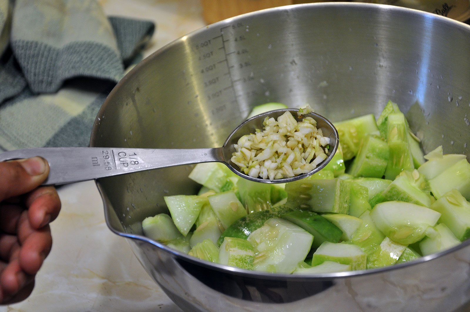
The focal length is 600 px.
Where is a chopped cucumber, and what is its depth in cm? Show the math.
Location: (403, 220)
Edge pixels: (370, 215), (435, 224)
Apparent size = sqrt((435 - 370)^2 + (224 - 215)^2) = 66 px
Physical size: about 3.6 cm
Depth = focal length * physical size / apparent size = 600 * 3.6 / 66 = 32.7 cm
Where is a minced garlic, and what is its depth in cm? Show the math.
Location: (282, 147)
Edge pixels: (232, 160), (329, 138)
Apparent size = sqrt((329 - 232)^2 + (160 - 138)^2) = 99 px
Physical size: about 5.7 cm
Depth = focal length * physical size / apparent size = 600 * 5.7 / 99 = 34.5 cm
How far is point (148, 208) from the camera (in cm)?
36.2
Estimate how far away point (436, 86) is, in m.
0.373
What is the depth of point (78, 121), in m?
0.468
